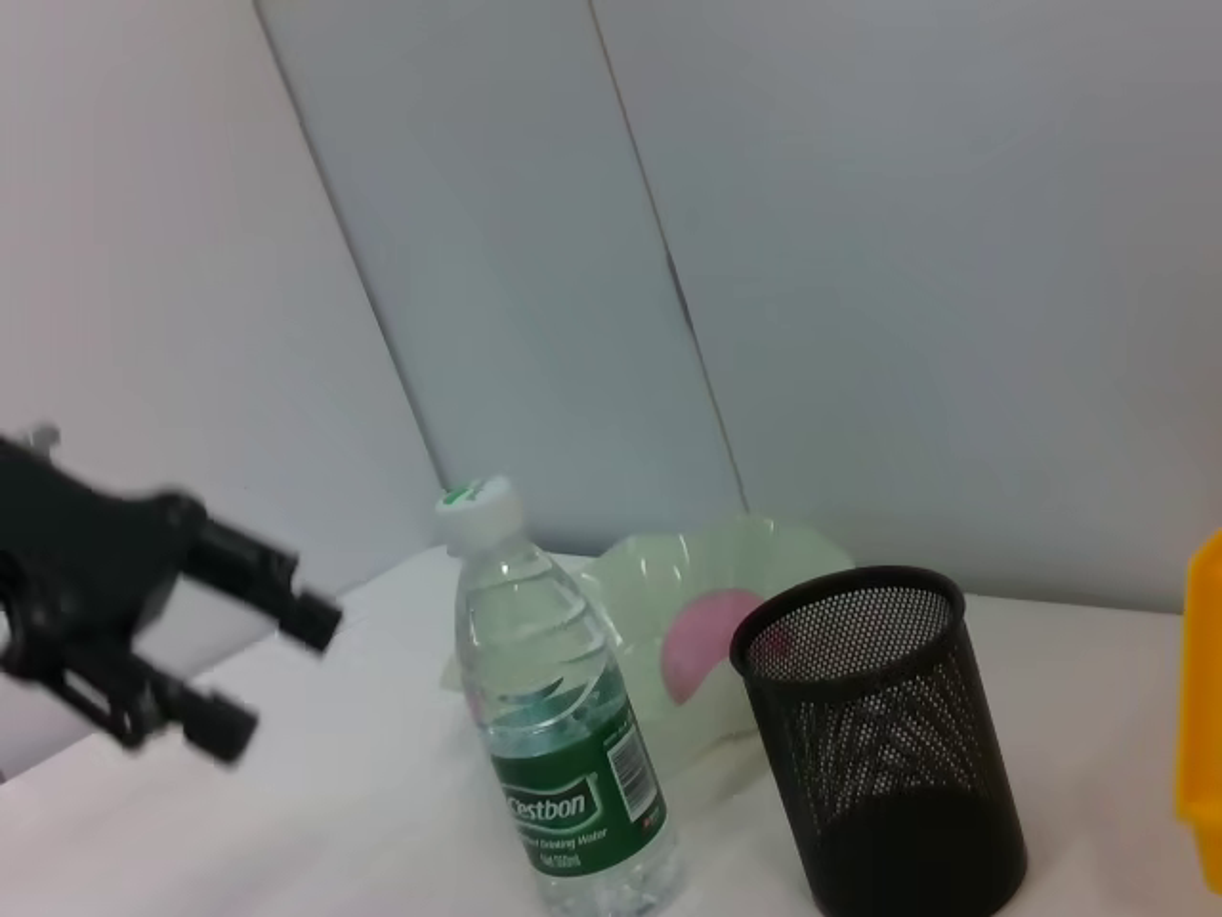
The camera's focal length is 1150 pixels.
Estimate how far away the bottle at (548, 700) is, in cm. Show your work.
Actual size ≈ 5.7 cm
Opposite edges: (478, 723), (622, 677)
Size in the image = sqrt((622 - 478)^2 + (723 - 677)^2) = 151 px
Distance = focal length * actual size / size in the image = 1150 * 5.7 / 151 = 43.4 cm
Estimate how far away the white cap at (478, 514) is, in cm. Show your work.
Actual size ≈ 3.1 cm
Opposite edges: (439, 529), (520, 500)
Size in the image = sqrt((520 - 439)^2 + (529 - 500)^2) = 86 px
Distance = focal length * actual size / size in the image = 1150 * 3.1 / 86 = 41.5 cm
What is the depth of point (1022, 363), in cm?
54.6
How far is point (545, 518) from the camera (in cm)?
93.6
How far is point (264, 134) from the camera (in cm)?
93.0
